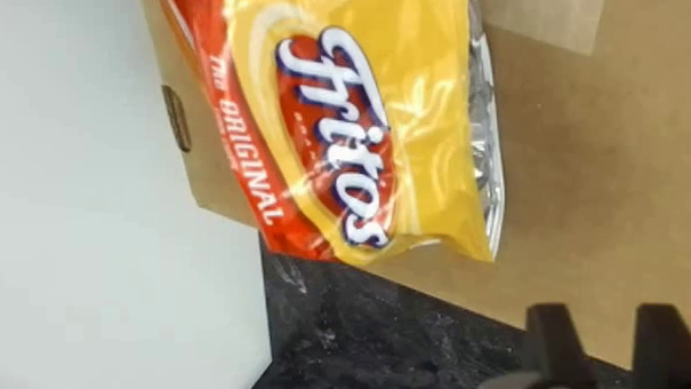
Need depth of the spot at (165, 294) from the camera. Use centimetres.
Somewhere near 75.8 cm.
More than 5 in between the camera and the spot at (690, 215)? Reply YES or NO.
YES
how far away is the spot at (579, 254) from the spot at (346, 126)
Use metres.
Best guess: 0.106 m.
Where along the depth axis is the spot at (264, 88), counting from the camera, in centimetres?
Close to 31.9 cm.
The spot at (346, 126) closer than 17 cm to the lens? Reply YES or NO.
NO
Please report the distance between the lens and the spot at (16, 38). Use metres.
1.046 m, roughly.
